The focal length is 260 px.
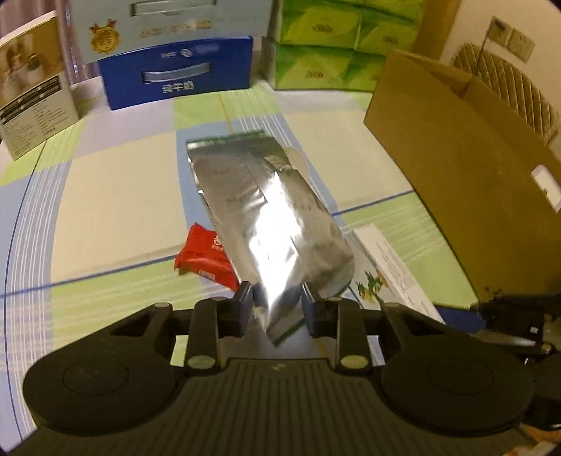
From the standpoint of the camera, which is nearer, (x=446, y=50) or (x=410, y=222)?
(x=410, y=222)

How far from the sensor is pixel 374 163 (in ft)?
1.022

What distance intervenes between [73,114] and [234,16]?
276mm

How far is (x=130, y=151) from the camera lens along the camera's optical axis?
269 mm

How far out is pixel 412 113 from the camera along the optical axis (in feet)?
0.858

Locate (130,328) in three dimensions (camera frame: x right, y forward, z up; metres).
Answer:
(-0.052, 0.076, -0.036)

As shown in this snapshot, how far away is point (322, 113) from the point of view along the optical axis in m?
0.360

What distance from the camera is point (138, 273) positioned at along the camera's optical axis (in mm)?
192

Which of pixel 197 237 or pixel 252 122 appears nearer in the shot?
pixel 197 237

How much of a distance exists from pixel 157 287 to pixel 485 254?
1.000ft

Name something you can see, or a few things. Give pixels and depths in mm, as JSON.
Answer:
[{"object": "blue milk case", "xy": [179, 75], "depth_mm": 317}, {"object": "small red plastic packet", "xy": [205, 256], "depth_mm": 192}]

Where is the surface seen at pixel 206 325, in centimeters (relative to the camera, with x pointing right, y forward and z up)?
(-2.4, 7.9, -3.3)

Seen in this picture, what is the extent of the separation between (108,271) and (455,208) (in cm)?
34.2

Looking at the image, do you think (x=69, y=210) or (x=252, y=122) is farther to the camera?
(x=252, y=122)

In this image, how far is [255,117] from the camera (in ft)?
1.087

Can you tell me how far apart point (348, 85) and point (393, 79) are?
0.504ft

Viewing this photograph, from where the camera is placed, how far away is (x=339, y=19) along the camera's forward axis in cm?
30.0

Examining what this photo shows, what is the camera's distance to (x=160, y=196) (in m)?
0.239
